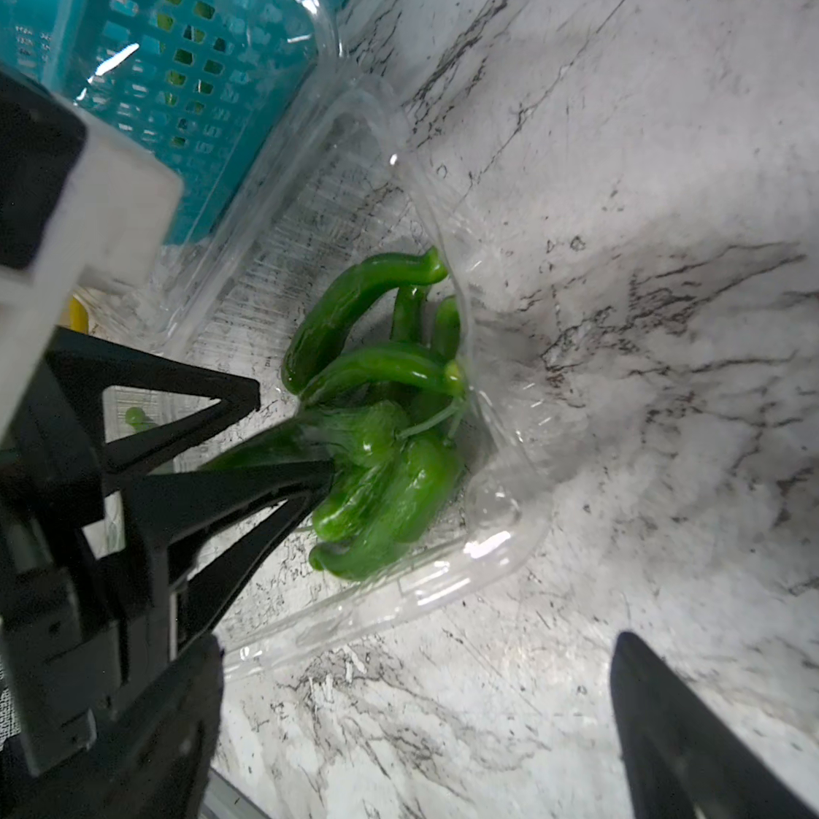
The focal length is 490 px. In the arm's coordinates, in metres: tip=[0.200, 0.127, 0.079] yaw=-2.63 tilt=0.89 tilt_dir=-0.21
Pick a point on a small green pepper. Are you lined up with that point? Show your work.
Small green pepper: pixel (393, 361)
Going straight down, the gripper lands at: (580, 582)
Gap right in the image ≈ -0.048 m
Gap up in the image ≈ 0.063 m
Image right, in the arm's axes = (cos(yaw), sin(yaw)) = (cos(-2.63), sin(-2.63)) = (-0.872, -0.490)
Image up, in the arm's axes = (-sin(yaw), cos(yaw)) = (0.490, -0.872)
Move = gap right × image right + gap up × image up = -0.048 × (-0.872, -0.490) + 0.063 × (0.490, -0.872) = (0.073, -0.031) m
New position = tip + move = (0.200, 0.127) + (0.073, -0.031) = (0.273, 0.096) m
Distance to move = √(0.073² + (-0.031)²) = 0.079 m
Lined up (within 0.02 m)? 0.079 ≥ 0.02, so no
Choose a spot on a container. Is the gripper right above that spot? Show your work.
Container: pixel (350, 201)
Going straight down, the gripper lands at: (580, 582)
Gap right in the image ≈ -0.108 m
Gap up in the image ≈ 0.141 m
Image right, in the arm's axes = (cos(yaw), sin(yaw)) = (cos(-2.63), sin(-2.63)) = (-0.872, -0.490)
Image up, in the arm's axes = (-sin(yaw), cos(yaw)) = (0.490, -0.872)
Move = gap right × image right + gap up × image up = -0.108 × (-0.872, -0.490) + 0.141 × (0.490, -0.872) = (0.163, -0.070) m
New position = tip + move = (0.200, 0.127) + (0.163, -0.070) = (0.363, 0.057) m
Distance to move = √(0.163² + (-0.070)²) = 0.177 m
Lined up (within 0.02 m)? 0.177 ≥ 0.02, so no
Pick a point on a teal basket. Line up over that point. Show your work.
Teal basket: pixel (179, 48)
Going straight down, the gripper lands at: (580, 582)
Gap right in the image ≈ -0.142 m
Gap up in the image ≈ 0.192 m
Image right, in the arm's axes = (cos(yaw), sin(yaw)) = (cos(-2.63), sin(-2.63)) = (-0.872, -0.490)
Image up, in the arm's axes = (-sin(yaw), cos(yaw)) = (0.490, -0.872)
Move = gap right × image right + gap up × image up = -0.142 × (-0.872, -0.490) + 0.192 × (0.490, -0.872) = (0.218, -0.098) m
New position = tip + move = (0.200, 0.127) + (0.218, -0.098) = (0.418, 0.029) m
Distance to move = √(0.218² + (-0.098)²) = 0.239 m
Lined up before the move (within 0.02 m)? 0.239 ≥ 0.02, so no
